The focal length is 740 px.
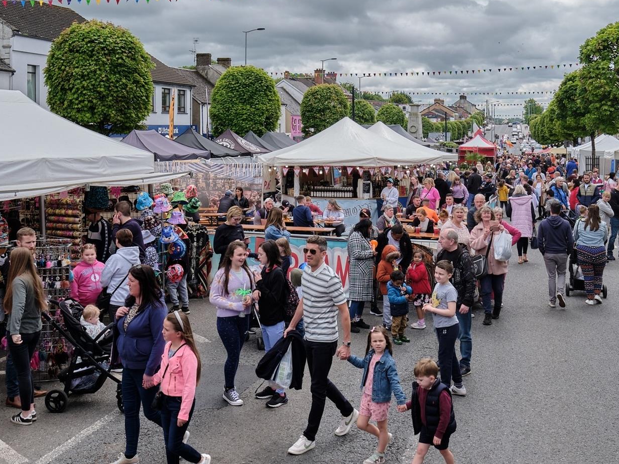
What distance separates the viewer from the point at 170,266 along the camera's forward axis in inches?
423

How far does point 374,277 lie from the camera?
37.8 ft

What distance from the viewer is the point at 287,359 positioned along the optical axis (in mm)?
7020

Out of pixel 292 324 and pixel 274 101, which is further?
pixel 274 101

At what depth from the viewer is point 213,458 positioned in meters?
6.41

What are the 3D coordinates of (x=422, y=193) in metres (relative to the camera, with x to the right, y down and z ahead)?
(3.01, -1.01, 19.98)

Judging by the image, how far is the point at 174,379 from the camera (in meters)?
5.56

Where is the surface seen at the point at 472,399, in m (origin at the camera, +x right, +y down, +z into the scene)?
(1.73, 1.78, 8.00)

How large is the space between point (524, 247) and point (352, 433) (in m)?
11.7

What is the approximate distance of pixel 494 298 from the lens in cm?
1207

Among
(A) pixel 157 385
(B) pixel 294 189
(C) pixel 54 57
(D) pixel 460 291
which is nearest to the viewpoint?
(A) pixel 157 385

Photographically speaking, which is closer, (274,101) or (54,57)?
(54,57)

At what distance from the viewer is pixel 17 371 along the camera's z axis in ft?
23.7

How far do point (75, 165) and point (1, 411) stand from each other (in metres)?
3.86

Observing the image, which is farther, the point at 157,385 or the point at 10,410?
the point at 10,410

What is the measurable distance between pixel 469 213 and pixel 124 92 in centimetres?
1921

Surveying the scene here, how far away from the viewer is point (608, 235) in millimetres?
14625

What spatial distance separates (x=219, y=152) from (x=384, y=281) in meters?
15.7

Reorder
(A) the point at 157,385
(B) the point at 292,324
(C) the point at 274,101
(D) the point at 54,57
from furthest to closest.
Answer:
(C) the point at 274,101 > (D) the point at 54,57 > (B) the point at 292,324 > (A) the point at 157,385

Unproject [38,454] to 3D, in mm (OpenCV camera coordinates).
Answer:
(-2398, 1971, 6470)

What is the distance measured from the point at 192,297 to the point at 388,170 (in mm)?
20202

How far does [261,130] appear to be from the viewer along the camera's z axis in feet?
155

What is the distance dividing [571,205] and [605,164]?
41.3 meters
